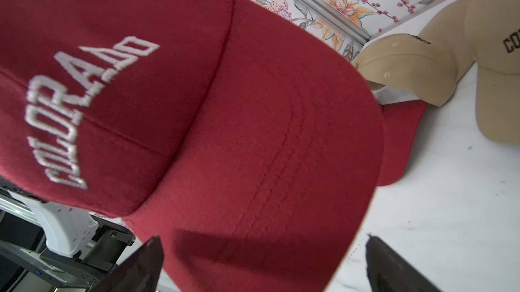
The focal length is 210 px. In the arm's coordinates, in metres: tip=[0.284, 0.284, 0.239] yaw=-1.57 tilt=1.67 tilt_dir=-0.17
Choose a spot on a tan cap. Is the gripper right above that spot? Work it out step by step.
Tan cap: at (408, 63)
Where the gripper would land: (264, 249)
Error right in the picture ≈ 0.187 m
Error up in the picture ≈ 0.252 m
Picture right, in the arm's axes = (cos(yaw), sin(yaw)) = (cos(-1.57), sin(-1.57)) = (0.001, -1.000)
Picture up, in the arm's axes = (-sin(yaw), cos(yaw)) = (1.000, 0.001)
Move = error right * picture right + error up * picture up = 0.187 * (0.001, -1.000) + 0.252 * (1.000, 0.001) = (0.252, -0.187) m
Goal = tip + move = (0.284, 0.284) + (0.252, -0.187) = (0.536, 0.097) m
Length of the move = sqrt(0.252^2 + (-0.187)^2) = 0.314 m
Lined up (within 0.02 m)? 0.314 >= 0.02, so no
